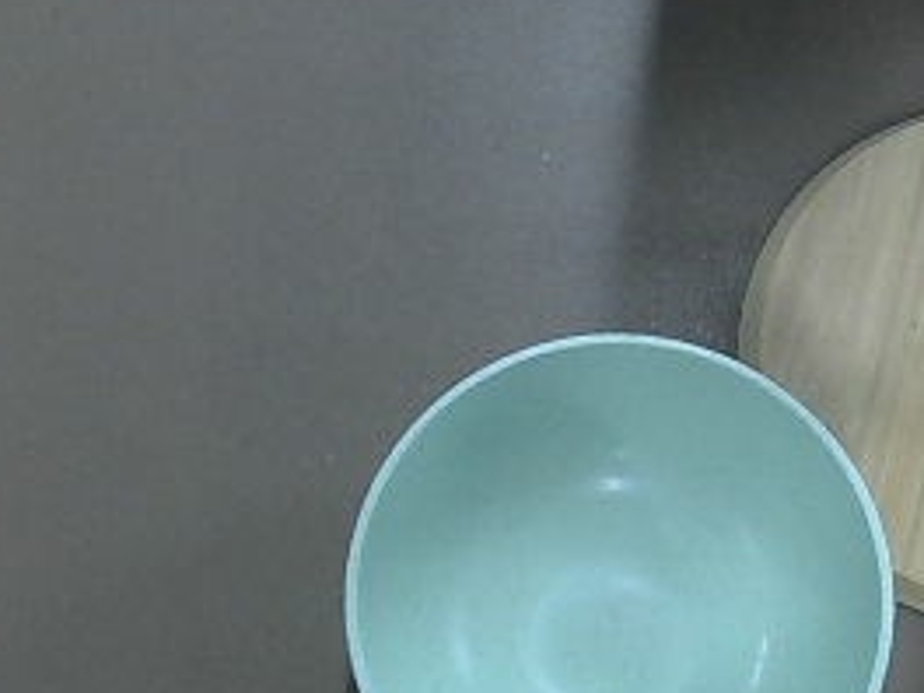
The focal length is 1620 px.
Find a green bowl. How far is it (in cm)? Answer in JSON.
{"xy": [624, 575], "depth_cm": 43.9}
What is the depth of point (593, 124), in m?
0.474
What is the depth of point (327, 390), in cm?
46.1
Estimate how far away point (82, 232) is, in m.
0.469
